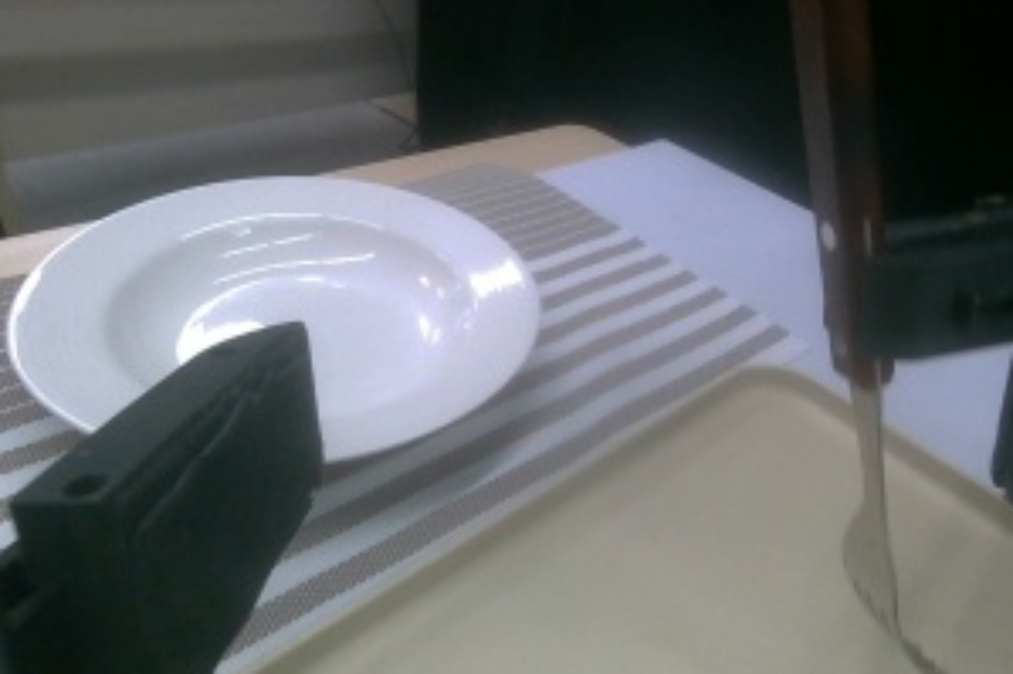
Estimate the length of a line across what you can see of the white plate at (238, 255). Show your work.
Real size ≈ 20.8 cm
Edge pixels: (26, 284), (534, 341)
Size in pixels = √((534 - 26)² + (341 - 284)²) = 511 px
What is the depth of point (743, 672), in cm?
24.3
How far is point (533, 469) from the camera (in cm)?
30.6
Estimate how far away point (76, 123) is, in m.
1.298
